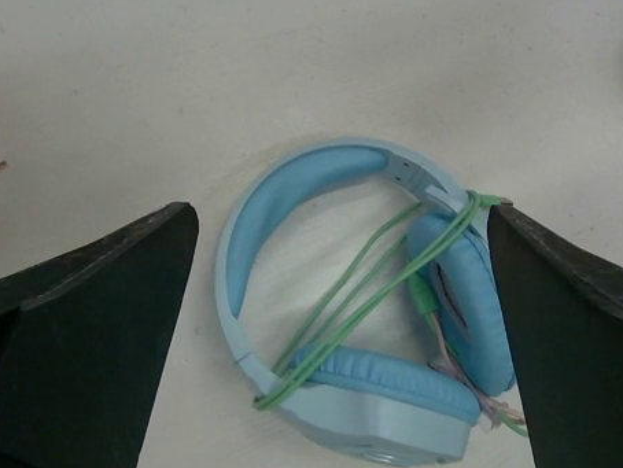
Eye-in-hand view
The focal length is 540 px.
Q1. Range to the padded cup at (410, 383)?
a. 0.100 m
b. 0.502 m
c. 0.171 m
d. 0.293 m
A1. d. 0.293 m

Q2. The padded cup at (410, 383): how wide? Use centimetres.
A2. 2.1 cm

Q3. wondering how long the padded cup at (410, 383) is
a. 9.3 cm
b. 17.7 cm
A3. a. 9.3 cm

